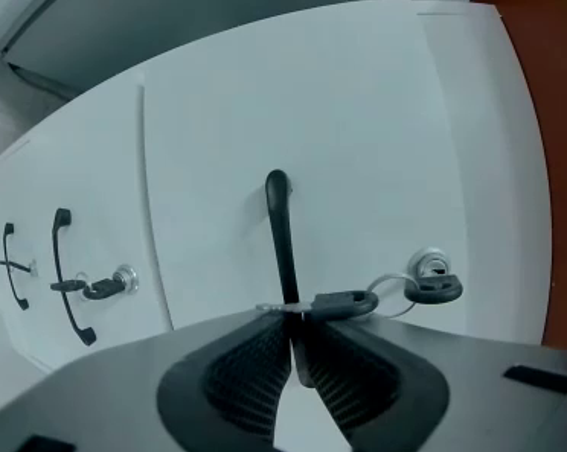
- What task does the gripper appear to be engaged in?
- Handling a key at a cabinet
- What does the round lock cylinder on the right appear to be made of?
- The round lock cylinder appears to be made of metal.
- Find the depth of the dangling key at x=345, y=302. A rough figure will do.
- 4 in.
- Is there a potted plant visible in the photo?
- No, there is not.
- If I'm looking through this camera, how far away is the white desk drawer at x=351, y=130? A rough figure will do.
- 4 in.
- Not the pixel distance, the real one: how far is the white desk drawer at x=351, y=130 from the dangling key at x=345, y=302? A rough figure will do.
- 3 in.
